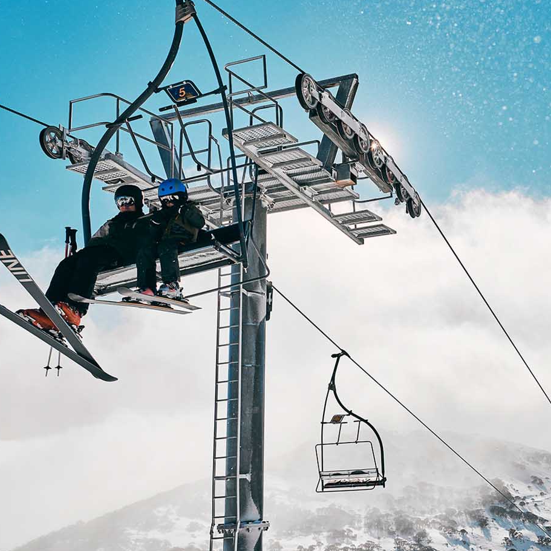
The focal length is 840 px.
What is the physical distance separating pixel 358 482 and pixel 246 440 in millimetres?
1844

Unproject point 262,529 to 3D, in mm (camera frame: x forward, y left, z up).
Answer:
(9906, 148, -2962)

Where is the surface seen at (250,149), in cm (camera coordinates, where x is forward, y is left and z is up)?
(1042, 32, 157)

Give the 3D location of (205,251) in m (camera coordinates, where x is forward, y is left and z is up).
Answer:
(8.82, 0.73, 0.26)

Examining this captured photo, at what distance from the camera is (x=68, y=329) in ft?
26.7

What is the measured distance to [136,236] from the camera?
881 centimetres

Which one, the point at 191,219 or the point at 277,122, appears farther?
the point at 277,122

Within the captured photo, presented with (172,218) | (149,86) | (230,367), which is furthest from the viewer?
(230,367)

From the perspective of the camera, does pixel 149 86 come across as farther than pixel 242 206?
No

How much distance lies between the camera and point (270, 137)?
33.5ft

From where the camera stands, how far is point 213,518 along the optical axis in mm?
9870

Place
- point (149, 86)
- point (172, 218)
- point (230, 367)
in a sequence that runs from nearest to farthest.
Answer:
point (149, 86) < point (172, 218) < point (230, 367)

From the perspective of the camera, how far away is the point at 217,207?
1162cm

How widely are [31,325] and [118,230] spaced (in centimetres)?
147

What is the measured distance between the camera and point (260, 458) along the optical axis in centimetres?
1004

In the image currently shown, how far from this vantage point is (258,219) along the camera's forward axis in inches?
439

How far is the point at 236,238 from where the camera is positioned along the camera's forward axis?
9015mm

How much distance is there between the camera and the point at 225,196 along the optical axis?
37.0 ft

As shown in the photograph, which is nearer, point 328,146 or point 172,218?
point 172,218

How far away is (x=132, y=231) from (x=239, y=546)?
12.7 feet

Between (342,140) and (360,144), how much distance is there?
47 centimetres

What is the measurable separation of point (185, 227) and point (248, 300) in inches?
83.8

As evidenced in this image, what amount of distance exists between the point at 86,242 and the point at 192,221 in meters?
1.36
